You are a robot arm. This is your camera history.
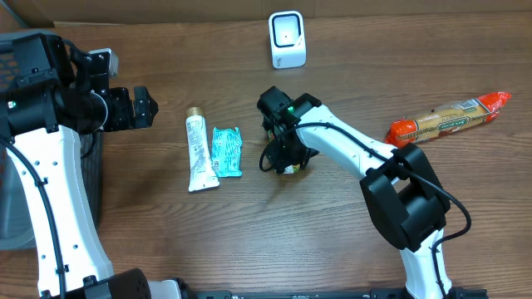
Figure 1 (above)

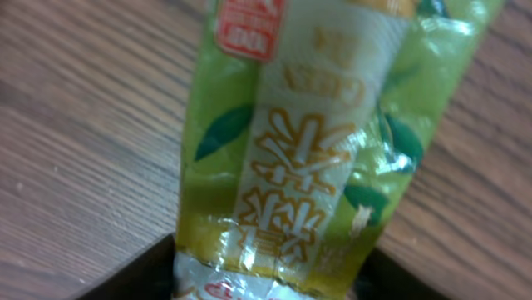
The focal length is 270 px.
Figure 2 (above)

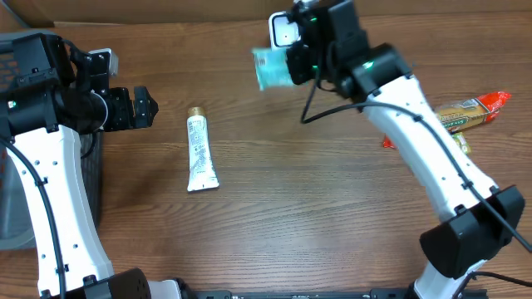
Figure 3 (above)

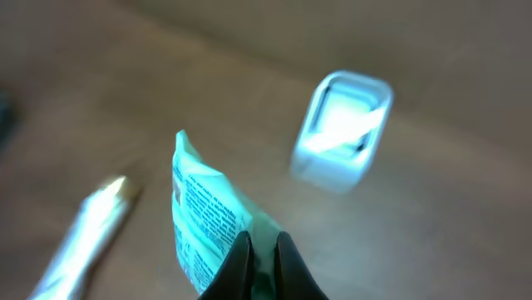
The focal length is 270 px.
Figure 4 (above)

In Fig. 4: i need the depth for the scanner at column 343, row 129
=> Roughly 343 millimetres
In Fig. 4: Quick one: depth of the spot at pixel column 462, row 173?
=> Roughly 386 millimetres
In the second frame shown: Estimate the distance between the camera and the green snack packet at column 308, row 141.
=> Roughly 64 millimetres
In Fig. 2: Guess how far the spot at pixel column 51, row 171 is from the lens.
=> Roughly 117 millimetres
